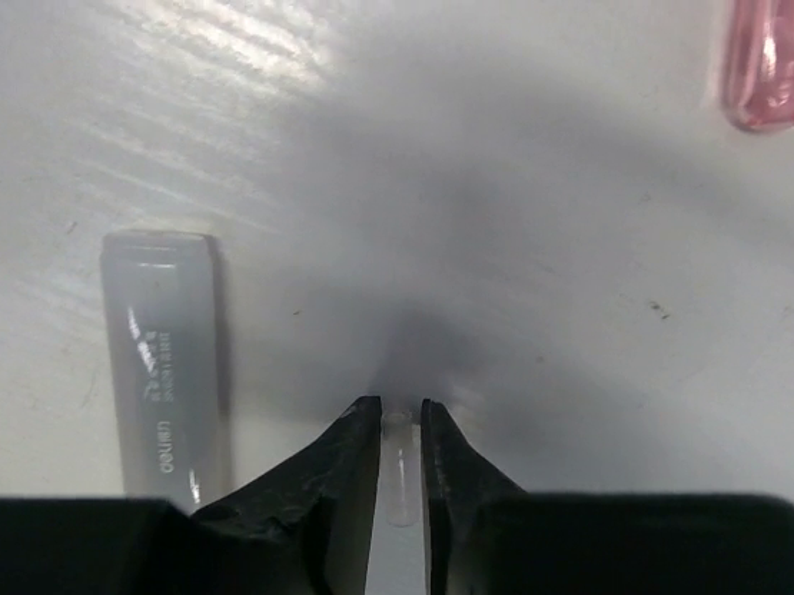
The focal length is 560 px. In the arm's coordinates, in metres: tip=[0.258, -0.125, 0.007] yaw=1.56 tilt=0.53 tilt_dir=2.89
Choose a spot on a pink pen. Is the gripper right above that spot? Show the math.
Pink pen: pixel (786, 43)
Going straight down, the gripper lands at: (395, 408)
Error right in the picture ≈ 0.083 m
Error up in the picture ≈ 0.087 m
Picture right, in the arm's axes = (cos(yaw), sin(yaw)) = (cos(1.56), sin(1.56)) = (0.011, 1.000)
Picture up, in the arm's axes = (-sin(yaw), cos(yaw)) = (-1.000, 0.011)
Move = error right * picture right + error up * picture up = 0.083 * (0.011, 1.000) + 0.087 * (-1.000, 0.011) = (-0.086, 0.084) m
Goal = tip + move = (0.258, -0.125) + (-0.086, 0.084) = (0.172, -0.041) m
Length of the move = sqrt((-0.086)^2 + 0.084^2) = 0.120 m
Lined up (within 0.02 m)? 0.120 >= 0.02, so no
